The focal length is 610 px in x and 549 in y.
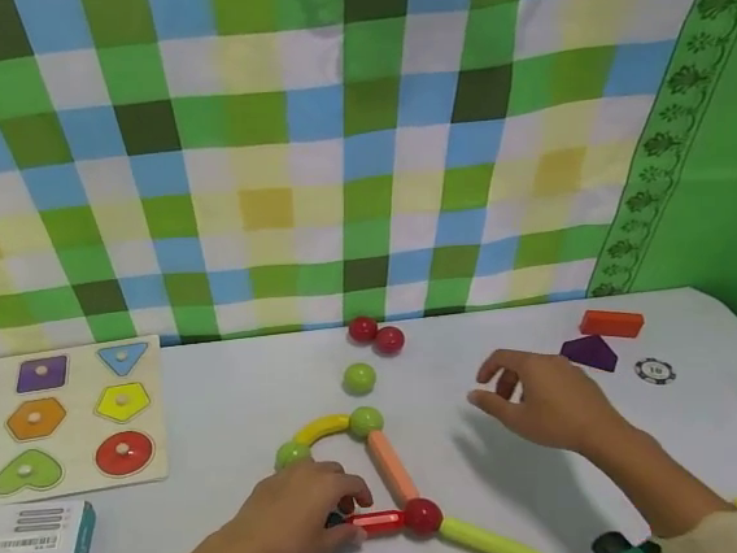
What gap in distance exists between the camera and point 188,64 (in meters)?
0.514

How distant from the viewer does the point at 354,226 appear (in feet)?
2.183

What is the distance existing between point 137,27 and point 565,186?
0.459 meters

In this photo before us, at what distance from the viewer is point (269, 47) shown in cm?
50.9

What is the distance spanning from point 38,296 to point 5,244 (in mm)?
82

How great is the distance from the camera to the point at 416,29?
21.44 inches

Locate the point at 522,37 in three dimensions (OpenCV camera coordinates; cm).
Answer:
(12.9, -22.7, 58.1)

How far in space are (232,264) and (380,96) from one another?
9.75 inches

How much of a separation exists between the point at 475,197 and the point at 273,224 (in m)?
0.214

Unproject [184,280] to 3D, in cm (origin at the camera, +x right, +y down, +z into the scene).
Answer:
(-21.0, 0.4, 67.9)

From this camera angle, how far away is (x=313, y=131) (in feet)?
1.870

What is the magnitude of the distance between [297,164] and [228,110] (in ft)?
0.275

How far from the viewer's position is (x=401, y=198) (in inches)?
25.92

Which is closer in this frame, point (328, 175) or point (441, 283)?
point (328, 175)

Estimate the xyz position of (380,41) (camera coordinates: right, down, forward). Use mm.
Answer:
(7, -217, 542)

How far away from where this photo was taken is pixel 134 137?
55.9 centimetres

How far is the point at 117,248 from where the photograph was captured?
0.635 m

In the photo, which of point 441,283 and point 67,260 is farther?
point 441,283

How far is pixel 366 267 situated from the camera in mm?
710

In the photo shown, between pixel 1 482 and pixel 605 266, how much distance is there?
735mm

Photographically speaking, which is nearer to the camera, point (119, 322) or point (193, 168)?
point (193, 168)
